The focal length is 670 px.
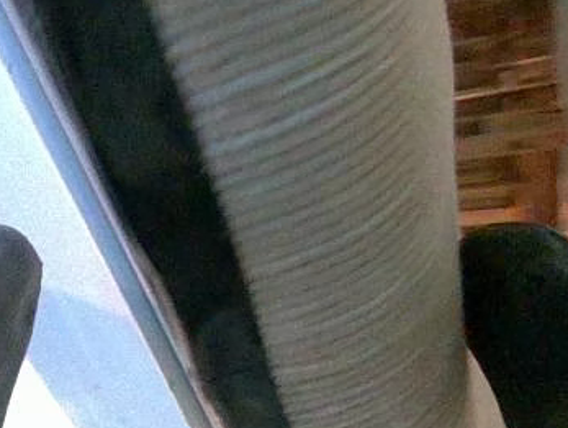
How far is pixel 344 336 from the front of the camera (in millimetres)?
76

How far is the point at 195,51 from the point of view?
60 mm

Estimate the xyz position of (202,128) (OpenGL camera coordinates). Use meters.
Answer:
(-0.008, 0.008, -0.063)

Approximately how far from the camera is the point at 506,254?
3.49 inches

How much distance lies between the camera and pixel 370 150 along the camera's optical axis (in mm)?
68

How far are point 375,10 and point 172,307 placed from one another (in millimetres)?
40

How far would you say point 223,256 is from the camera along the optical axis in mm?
71

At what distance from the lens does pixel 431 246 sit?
7.8 cm

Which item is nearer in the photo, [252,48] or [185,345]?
[252,48]

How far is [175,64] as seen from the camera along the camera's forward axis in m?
0.061

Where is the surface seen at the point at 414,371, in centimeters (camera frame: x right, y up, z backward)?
(1.6, -1.9, -8.2)

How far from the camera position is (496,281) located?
88 mm

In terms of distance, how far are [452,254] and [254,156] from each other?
0.031 meters

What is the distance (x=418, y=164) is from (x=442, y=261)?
0.014m

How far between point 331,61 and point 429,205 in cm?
2.2

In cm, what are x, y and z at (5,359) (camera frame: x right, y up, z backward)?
(-3.3, -1.7, -7.4)

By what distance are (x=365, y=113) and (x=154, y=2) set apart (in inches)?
0.91

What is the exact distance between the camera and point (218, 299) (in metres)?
0.074
